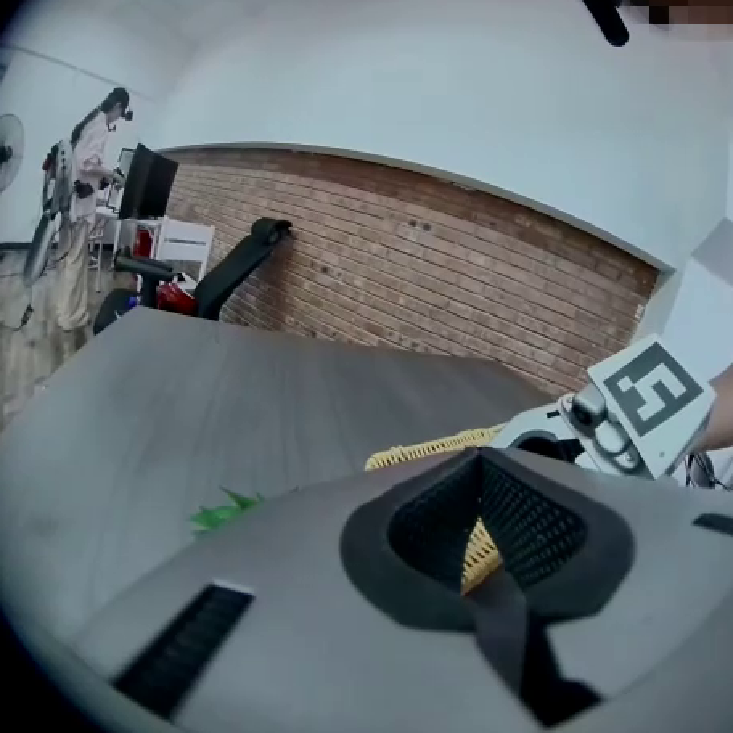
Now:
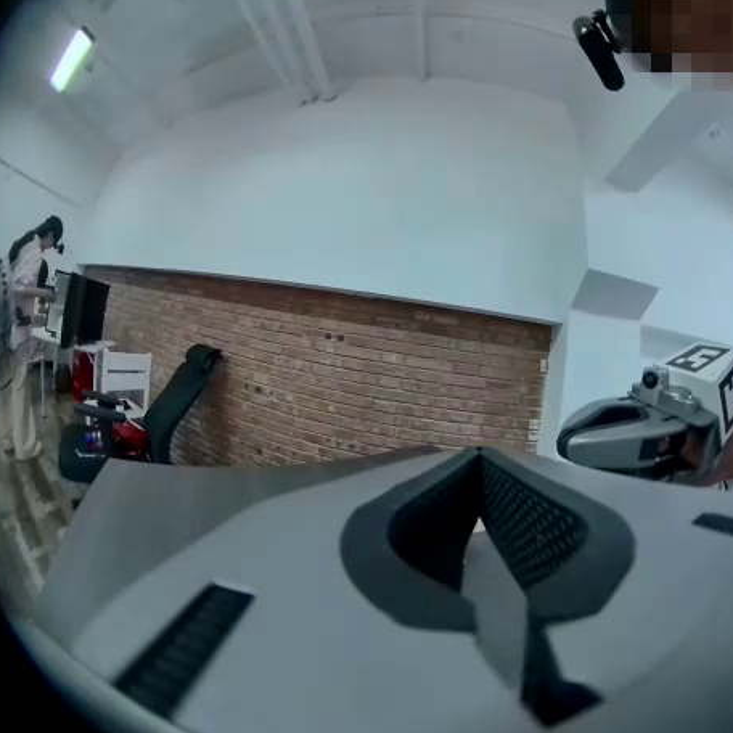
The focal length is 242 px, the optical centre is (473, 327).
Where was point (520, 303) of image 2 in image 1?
[638, 233]
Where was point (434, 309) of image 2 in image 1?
[539, 217]
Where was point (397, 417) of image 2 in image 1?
[471, 324]
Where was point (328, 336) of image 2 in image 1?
[413, 223]
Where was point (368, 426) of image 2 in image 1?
[437, 328]
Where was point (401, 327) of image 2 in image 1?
[496, 227]
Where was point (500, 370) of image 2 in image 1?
[594, 303]
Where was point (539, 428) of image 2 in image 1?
hidden
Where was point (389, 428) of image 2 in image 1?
[459, 334]
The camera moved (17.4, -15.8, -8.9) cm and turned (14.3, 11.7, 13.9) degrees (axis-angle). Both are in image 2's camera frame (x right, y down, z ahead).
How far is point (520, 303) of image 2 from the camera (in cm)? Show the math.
In image 1: (638, 233)
Lens distortion: too large to triangulate
Depth by eye ≈ 109.9 cm
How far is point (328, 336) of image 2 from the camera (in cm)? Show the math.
In image 1: (413, 223)
Lens distortion: too large to triangulate
Depth by eye ≈ 112.3 cm
